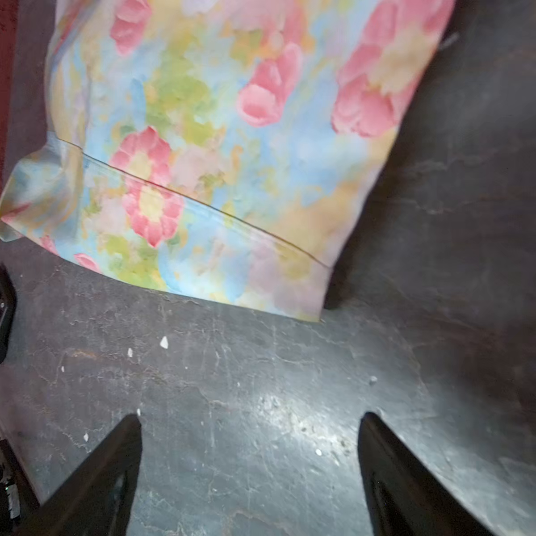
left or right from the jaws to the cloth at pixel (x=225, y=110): left
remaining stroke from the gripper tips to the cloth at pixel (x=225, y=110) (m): 0.111
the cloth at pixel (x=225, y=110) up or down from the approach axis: up
